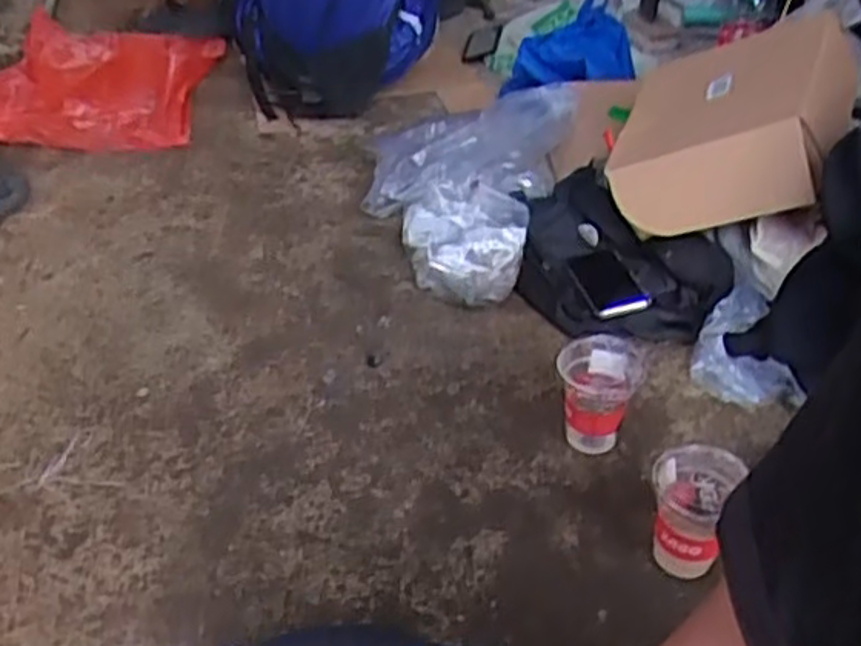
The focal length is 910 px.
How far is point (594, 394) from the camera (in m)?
0.976
